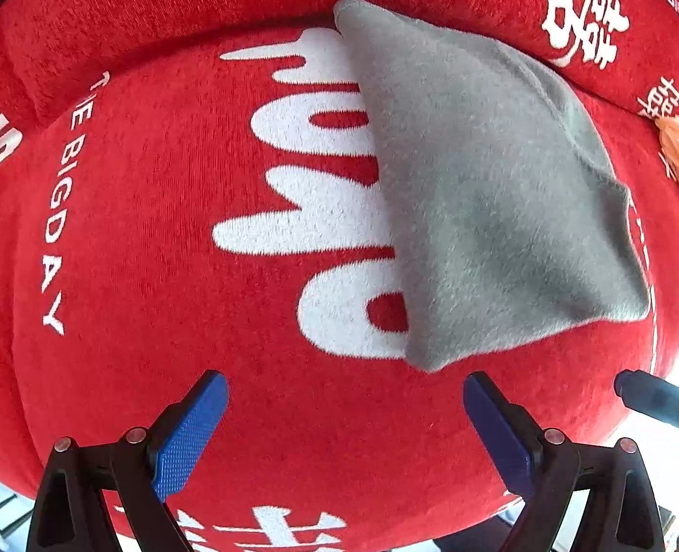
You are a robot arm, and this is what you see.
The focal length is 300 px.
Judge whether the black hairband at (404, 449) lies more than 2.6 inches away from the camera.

I'd need a view that shows the black hairband, and this one doesn't.

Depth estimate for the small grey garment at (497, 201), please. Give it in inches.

5.7 inches

